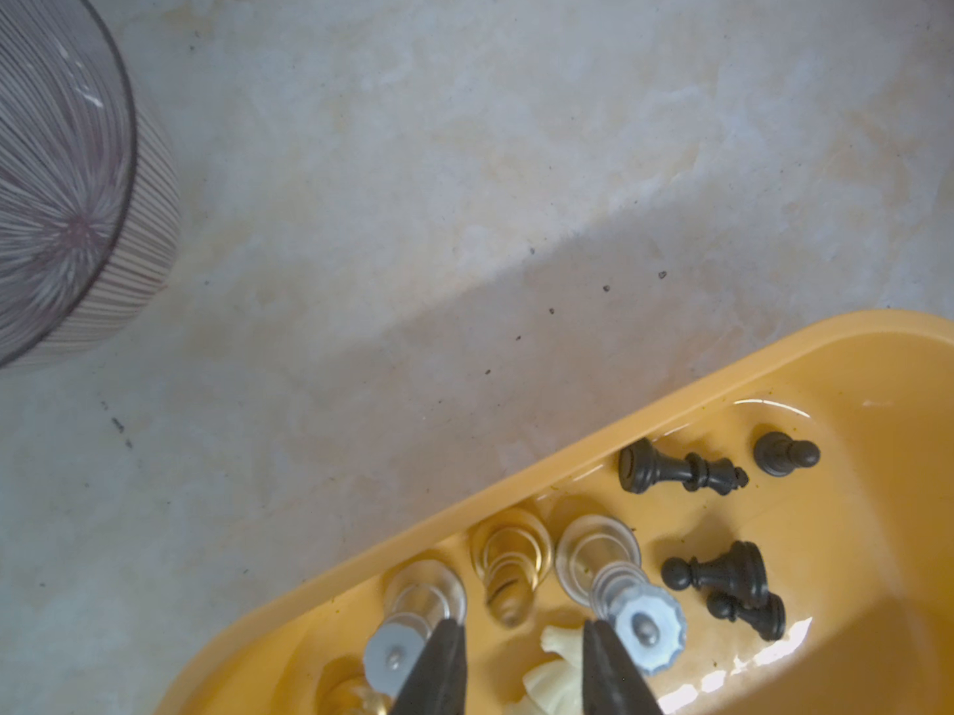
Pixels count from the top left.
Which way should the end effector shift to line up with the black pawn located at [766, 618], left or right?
Right.

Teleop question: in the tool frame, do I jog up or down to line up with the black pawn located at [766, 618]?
Down.

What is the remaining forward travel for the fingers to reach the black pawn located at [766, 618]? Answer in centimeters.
3.8 cm.

